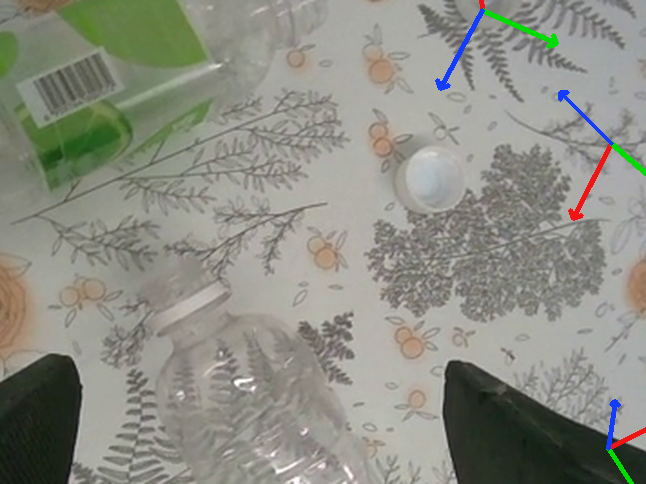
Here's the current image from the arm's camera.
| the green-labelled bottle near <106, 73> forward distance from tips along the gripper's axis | 14 cm |
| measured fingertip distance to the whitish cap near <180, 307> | 12 cm |
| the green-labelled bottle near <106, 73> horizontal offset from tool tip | 6 cm left |
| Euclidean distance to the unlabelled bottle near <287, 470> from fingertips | 18 cm |
